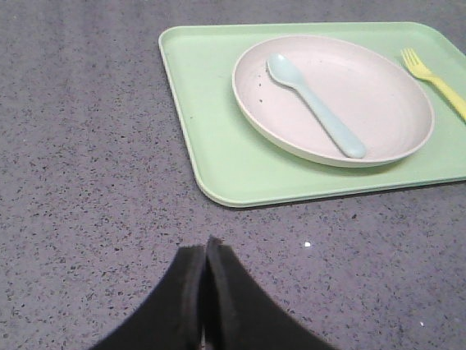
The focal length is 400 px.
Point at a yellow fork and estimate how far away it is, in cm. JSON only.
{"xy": [415, 66], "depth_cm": 49.3}
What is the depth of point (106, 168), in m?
0.343
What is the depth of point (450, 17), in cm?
60.4
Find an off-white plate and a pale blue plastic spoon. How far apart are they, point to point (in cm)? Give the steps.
Off-white plate: at (376, 98), depth ≈ 43.5 cm
Pale blue plastic spoon: at (284, 71), depth ≈ 43.8 cm
Difference in the image plane ≈ 10.2 cm
Depth difference = 43.8 - 43.5 = 0.3 cm
Straight-line distance = √(difference in the image plane² + depth difference²) = √(10.2² + 0.3²) = 10.2 cm
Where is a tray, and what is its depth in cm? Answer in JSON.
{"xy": [240, 170], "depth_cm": 35.4}
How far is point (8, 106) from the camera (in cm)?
38.0
